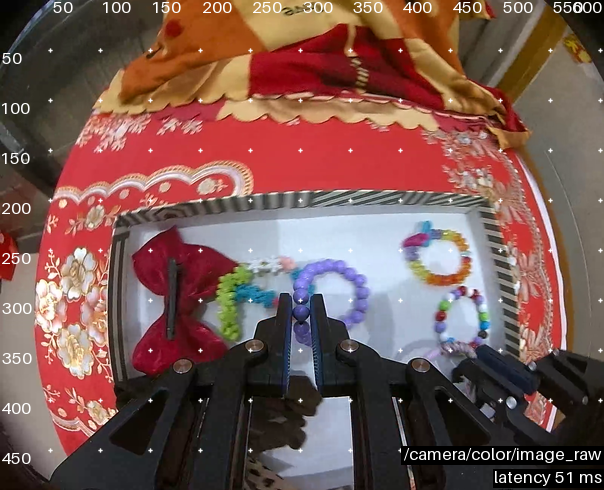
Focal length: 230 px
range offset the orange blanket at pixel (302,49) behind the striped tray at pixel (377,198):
6.1 cm.
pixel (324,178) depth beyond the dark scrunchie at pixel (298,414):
7.8 cm.
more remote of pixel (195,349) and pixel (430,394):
Pixel (195,349).
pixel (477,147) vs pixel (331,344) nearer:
Pixel (331,344).
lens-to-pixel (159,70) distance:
20.7 cm.
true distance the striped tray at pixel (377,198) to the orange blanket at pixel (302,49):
23.8 cm.
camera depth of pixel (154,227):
15.9 cm.
